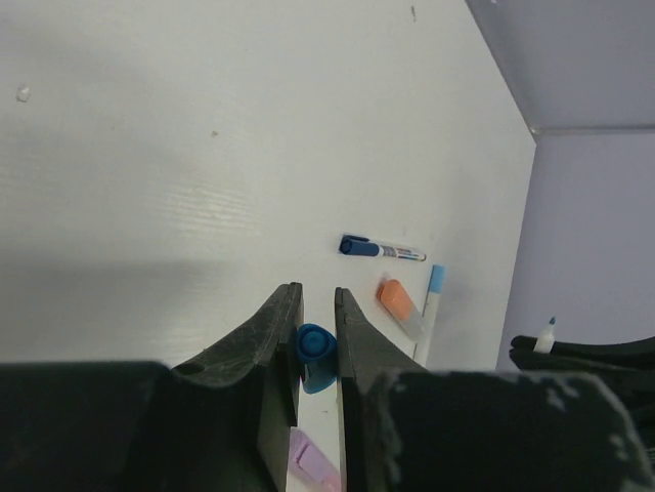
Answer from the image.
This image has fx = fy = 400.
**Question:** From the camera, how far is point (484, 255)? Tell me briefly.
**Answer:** Approximately 59.2 cm.

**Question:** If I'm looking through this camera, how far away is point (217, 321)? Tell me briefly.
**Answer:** Around 20.8 cm.

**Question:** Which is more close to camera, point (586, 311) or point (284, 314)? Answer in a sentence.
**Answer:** It looks like point (284, 314) is nearer.

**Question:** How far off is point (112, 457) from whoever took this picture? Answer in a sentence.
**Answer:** Point (112, 457) sits about 3.0 cm away.

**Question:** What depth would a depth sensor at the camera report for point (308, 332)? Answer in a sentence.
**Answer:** Point (308, 332) sits about 11.6 cm away.

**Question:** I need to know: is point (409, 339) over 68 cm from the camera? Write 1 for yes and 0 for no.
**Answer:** 0

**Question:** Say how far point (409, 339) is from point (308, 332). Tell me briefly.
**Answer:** Around 31.5 cm.

